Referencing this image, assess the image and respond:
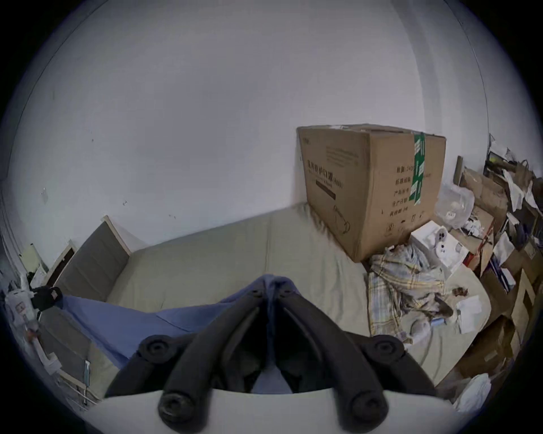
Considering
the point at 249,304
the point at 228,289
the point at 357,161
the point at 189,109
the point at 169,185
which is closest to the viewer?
the point at 249,304

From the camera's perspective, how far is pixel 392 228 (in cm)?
53.0

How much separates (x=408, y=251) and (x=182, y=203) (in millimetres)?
1209

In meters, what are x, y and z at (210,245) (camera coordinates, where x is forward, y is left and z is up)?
(0.889, 0.354, -0.163)

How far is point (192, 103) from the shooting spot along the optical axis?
66.5cm

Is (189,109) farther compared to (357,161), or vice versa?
(189,109)

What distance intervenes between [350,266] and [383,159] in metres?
0.42

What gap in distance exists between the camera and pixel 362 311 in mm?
417

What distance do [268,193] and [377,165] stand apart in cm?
72.6

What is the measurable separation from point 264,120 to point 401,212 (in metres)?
0.82

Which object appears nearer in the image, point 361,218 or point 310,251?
point 361,218

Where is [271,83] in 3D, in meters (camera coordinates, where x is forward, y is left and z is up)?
(0.688, 0.000, 0.742)

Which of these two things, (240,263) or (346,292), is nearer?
(346,292)

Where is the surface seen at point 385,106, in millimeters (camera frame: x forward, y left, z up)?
(812, -859, 832)

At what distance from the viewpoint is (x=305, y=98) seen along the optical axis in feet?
2.50

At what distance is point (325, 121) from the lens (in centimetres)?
85.0

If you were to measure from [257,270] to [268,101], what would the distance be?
88.2cm

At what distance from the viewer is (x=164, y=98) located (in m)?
0.60

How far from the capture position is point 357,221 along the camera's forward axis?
529mm

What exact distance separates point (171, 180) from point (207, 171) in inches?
9.59

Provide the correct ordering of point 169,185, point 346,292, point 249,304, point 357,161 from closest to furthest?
1. point 249,304
2. point 357,161
3. point 346,292
4. point 169,185

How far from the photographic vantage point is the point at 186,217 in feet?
3.27

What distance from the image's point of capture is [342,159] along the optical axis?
0.52m
